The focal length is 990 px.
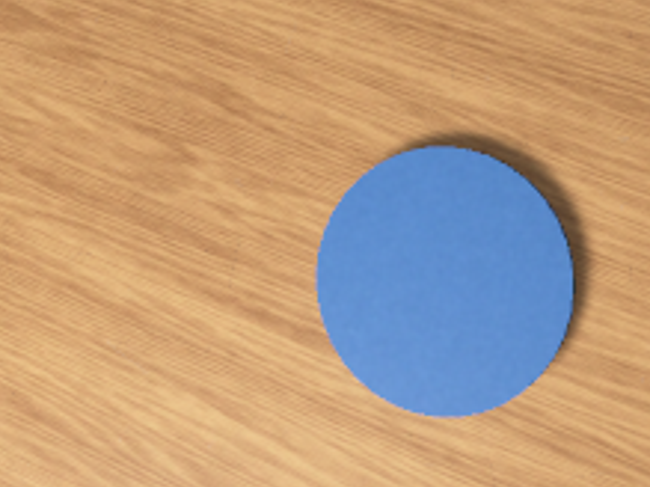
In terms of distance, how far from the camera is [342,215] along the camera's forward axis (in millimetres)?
354

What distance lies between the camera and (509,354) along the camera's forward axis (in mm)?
330

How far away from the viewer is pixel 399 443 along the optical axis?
0.353 metres

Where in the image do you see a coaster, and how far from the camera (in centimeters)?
(446, 280), 33.8 centimeters

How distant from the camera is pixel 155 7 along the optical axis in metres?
0.388

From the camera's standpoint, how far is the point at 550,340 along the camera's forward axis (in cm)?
32.3

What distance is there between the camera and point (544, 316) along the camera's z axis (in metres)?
0.324

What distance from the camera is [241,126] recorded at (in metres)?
0.374
